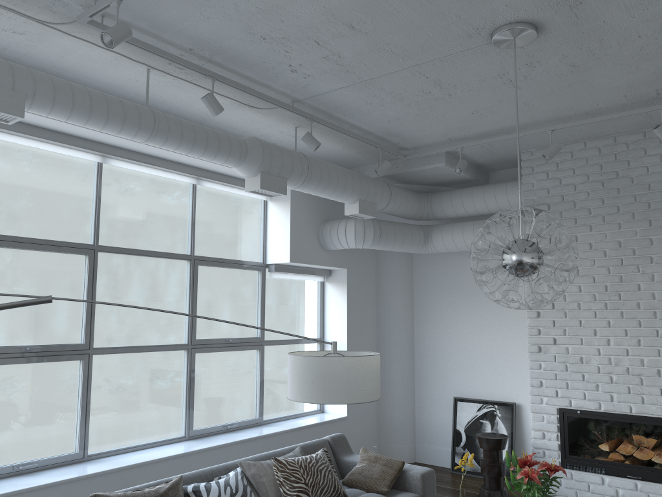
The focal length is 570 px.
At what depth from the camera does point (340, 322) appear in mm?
6271

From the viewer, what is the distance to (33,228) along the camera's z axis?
19358 mm

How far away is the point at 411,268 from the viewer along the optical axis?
6778 millimetres

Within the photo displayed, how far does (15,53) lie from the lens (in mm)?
3496

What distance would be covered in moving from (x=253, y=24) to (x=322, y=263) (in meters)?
3.14

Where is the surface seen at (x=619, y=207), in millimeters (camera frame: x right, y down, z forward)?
(2484, -353, 4934)

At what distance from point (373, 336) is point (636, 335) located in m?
2.77

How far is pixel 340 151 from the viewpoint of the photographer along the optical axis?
553cm

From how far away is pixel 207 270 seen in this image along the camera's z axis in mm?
25258

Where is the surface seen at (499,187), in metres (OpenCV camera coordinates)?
(1.69, -0.61, 5.74)

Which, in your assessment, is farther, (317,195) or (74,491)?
(317,195)

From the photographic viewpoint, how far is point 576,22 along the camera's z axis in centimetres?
311

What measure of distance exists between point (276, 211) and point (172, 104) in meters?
1.70

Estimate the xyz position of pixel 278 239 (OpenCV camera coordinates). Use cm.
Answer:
(-52, -9, 568)

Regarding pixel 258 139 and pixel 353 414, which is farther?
pixel 353 414

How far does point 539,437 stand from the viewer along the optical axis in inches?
202

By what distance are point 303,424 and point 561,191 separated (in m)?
3.27

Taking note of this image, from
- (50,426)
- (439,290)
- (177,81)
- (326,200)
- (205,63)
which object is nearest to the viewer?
(205,63)

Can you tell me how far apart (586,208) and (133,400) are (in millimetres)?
19918

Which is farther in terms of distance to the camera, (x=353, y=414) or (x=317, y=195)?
(x=353, y=414)

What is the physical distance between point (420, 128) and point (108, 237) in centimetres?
1851

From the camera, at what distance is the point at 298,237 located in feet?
18.6

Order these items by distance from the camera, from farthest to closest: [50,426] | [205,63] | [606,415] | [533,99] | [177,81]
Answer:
[50,426] > [606,415] > [533,99] > [177,81] > [205,63]
